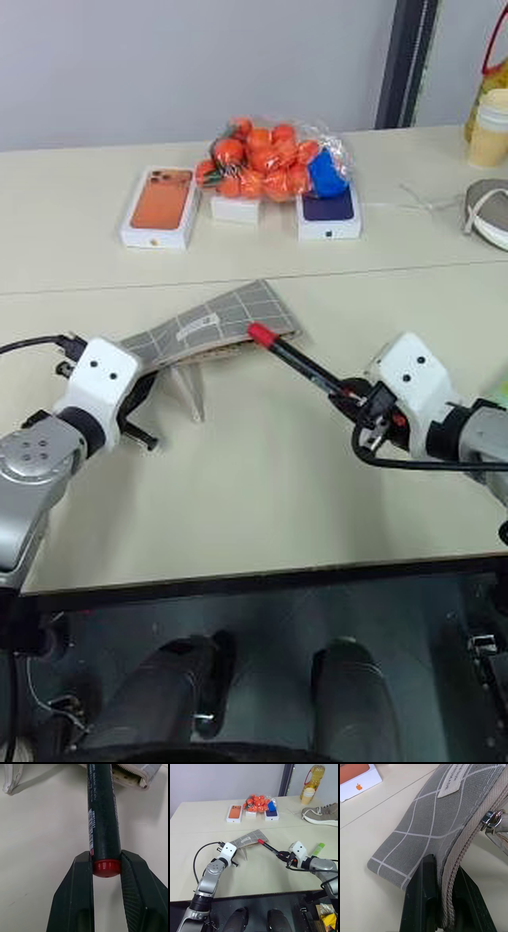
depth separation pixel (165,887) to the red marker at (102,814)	3 cm.
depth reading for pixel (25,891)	13 cm.
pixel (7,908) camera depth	12 cm.
